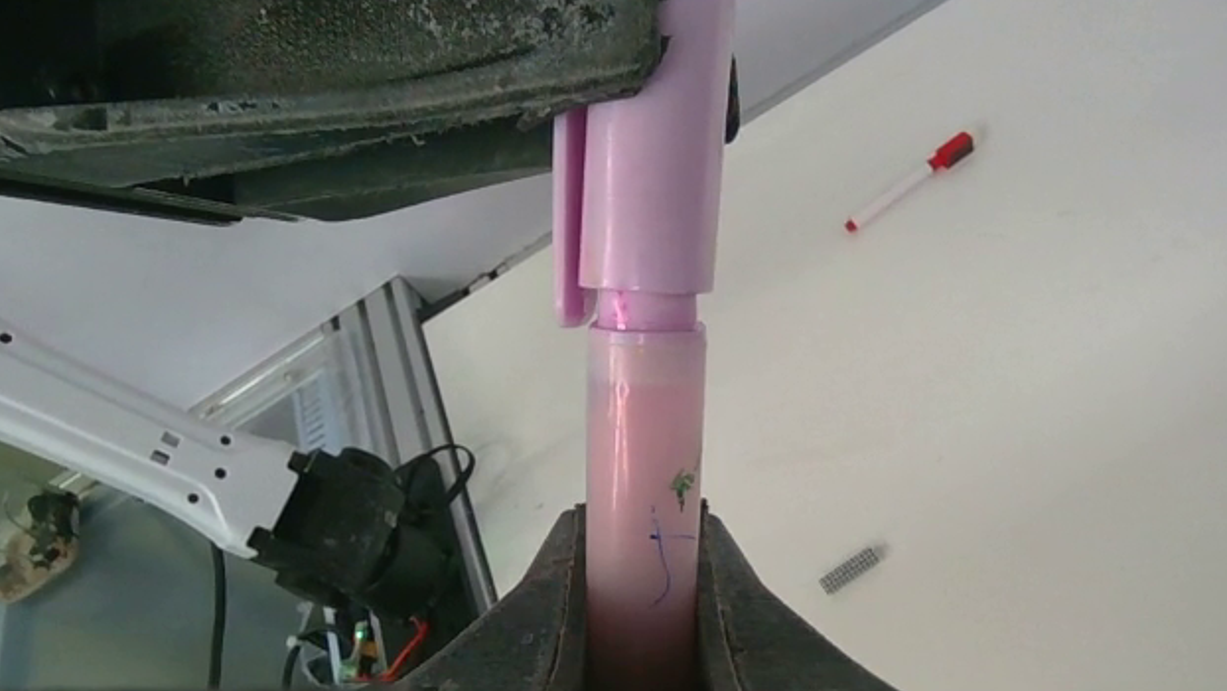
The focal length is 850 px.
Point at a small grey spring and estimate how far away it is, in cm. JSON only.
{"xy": [870, 555], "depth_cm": 48.8}
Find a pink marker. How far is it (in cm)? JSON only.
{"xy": [638, 147], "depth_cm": 9.4}
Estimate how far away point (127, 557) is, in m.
0.742
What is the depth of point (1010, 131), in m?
0.592
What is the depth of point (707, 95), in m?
0.095
